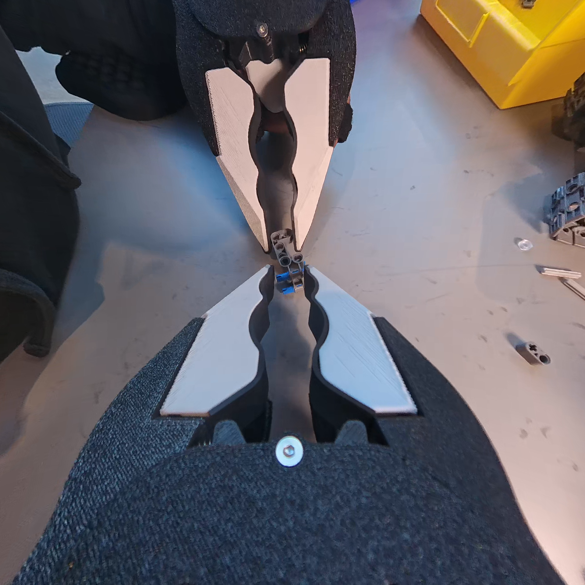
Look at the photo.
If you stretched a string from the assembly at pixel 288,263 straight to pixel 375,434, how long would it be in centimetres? 10.8
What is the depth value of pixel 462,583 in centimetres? 3.7
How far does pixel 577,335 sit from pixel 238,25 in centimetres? 26.8
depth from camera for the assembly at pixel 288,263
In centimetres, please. 15.3
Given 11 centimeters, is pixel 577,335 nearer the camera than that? No
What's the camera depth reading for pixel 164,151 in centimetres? 23.0
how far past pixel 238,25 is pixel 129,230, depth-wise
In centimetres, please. 7.7
